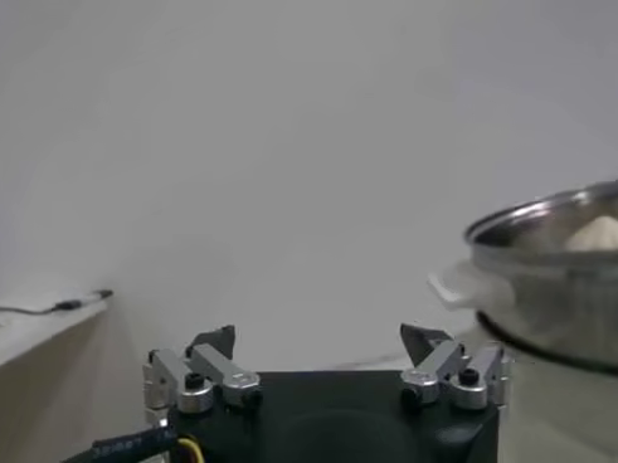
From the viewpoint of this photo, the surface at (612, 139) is 646 mm away.
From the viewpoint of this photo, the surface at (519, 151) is 650 mm away.
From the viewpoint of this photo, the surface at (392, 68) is 644 mm away.
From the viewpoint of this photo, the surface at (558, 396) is 268 mm away.
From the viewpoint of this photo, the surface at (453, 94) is 645 mm away.
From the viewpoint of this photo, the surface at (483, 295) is 290 mm away.
